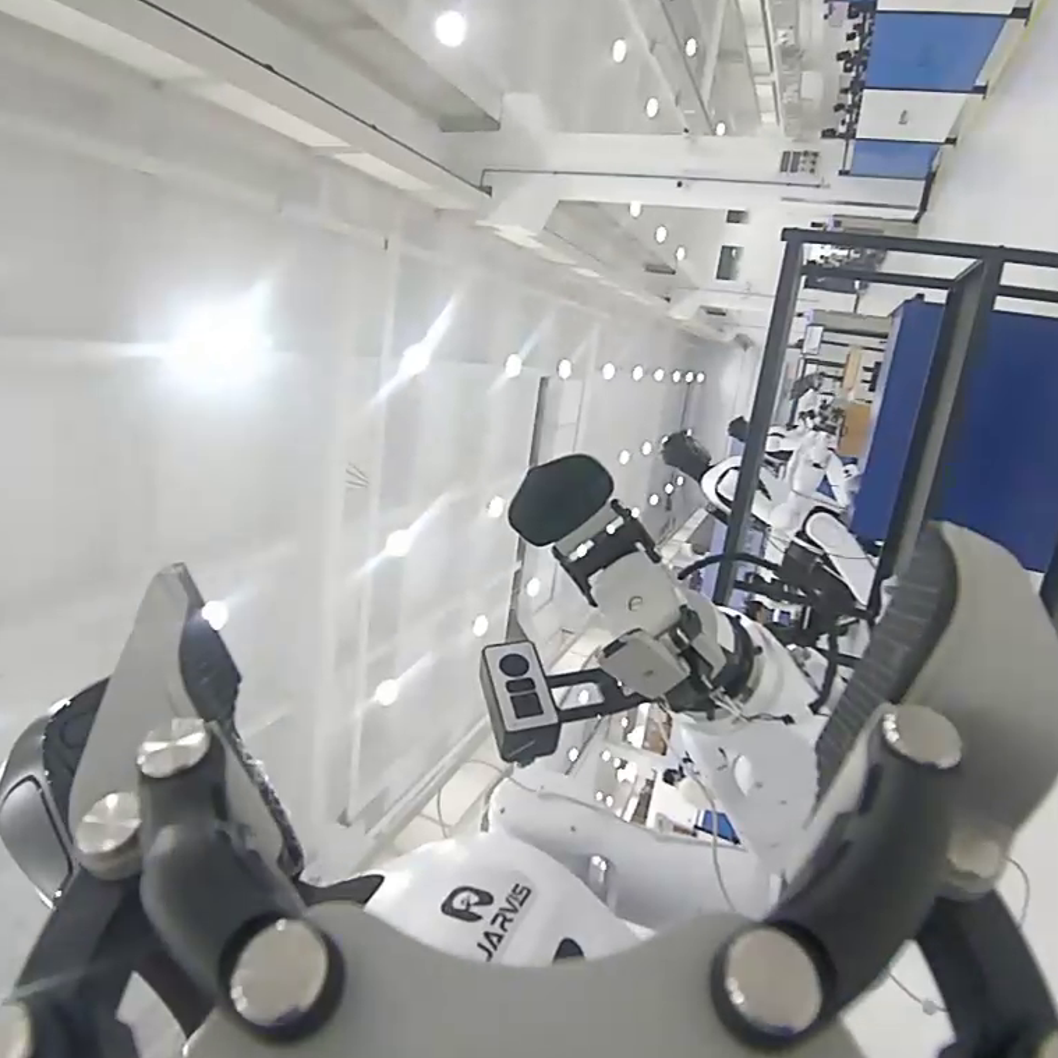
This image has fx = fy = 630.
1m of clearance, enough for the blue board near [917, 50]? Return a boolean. True
